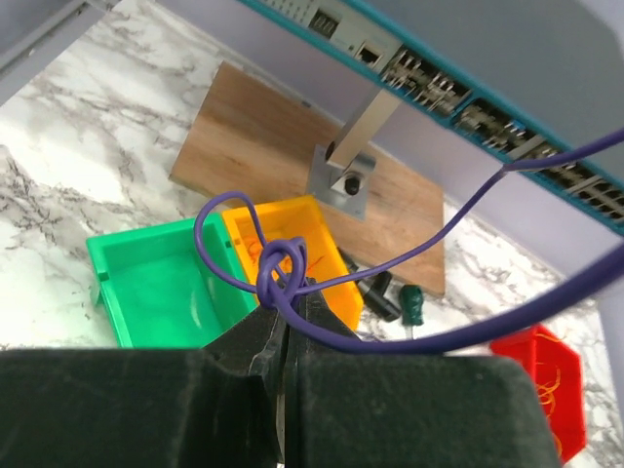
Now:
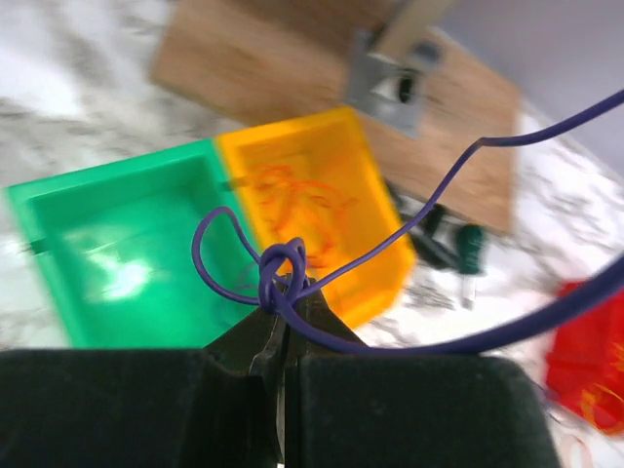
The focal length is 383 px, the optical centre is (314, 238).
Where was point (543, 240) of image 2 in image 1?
[473, 302]
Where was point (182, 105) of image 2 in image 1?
[191, 195]
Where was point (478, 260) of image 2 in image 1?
[419, 314]
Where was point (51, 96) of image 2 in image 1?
[101, 187]
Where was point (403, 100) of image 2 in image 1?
[351, 194]
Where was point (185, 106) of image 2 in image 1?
[193, 196]
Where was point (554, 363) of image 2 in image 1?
hidden
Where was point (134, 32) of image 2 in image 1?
[160, 147]
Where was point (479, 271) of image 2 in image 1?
[421, 323]
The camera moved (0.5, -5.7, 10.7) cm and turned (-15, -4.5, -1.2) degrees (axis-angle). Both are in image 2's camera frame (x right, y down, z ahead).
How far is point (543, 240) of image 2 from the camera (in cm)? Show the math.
Same point in image 1: (473, 302)
Lens distortion: small
With the camera's turn undone = (473, 302) rotated by (15, 4.5, 1.2) degrees = (507, 205)
Shift in x = 507 − 543 = -36 px
Pixels from centre = 507 − 314 = 193 px
Depth = (focal length × move right − pixels from centre × move ahead) / shift = (383 × 0.5 − 193 × 10.7) / (-36) = (191.5 − 2065.1) / (-36) = -1873.6 / (-36) = 52.0 cm
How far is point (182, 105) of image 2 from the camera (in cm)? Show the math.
Same point in image 1: (191, 195)
Lens distortion: small
With the camera's turn undone = (191, 195) rotated by (15, 4.5, 1.2) degrees = (219, 88)
Shift in x = 219 − 182 = 37 px
Pixels from centre = 219 − 314 = -95 px
Depth = (focal length × move right − pixels from centre × move ahead) / shift = (383 × 0.5 − (-95) × 10.7) / 37 = (191.5 − (-1016.5)) / 37 = 1208 / 37 = 32.6 cm
